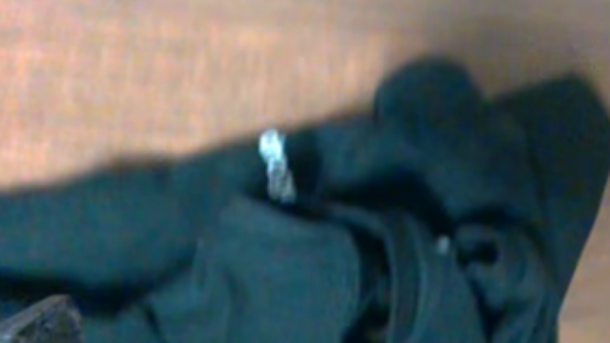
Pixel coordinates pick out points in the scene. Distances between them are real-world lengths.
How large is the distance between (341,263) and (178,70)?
0.135 metres

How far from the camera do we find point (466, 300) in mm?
268

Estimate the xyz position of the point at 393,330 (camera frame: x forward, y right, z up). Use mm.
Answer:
(268, 40, -69)

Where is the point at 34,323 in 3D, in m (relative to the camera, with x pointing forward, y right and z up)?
(0.092, -0.037, -0.021)

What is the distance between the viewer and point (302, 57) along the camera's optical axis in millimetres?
318

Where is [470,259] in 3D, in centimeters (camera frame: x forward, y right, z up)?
(27.3, 7.6, -4.0)

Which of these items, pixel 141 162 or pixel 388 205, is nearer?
pixel 388 205

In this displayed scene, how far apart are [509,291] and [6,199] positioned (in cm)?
24.8

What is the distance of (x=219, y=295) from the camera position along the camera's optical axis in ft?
0.939

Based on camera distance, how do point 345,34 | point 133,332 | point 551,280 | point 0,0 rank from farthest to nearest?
point 0,0 > point 345,34 > point 133,332 > point 551,280

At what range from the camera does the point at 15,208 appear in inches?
12.51

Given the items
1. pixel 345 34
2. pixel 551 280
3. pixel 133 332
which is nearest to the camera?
pixel 551 280

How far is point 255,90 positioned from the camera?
1.043ft

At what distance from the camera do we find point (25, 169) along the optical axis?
0.325m

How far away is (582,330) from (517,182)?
0.253 ft

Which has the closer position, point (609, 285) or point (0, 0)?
point (609, 285)

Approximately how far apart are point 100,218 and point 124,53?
87 mm

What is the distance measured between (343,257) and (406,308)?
1.39 inches

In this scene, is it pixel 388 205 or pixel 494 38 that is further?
pixel 494 38

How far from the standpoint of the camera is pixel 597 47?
0.982 ft

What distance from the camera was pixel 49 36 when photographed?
0.336 meters

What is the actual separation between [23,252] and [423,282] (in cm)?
19.2

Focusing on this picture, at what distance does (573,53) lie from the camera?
300 mm
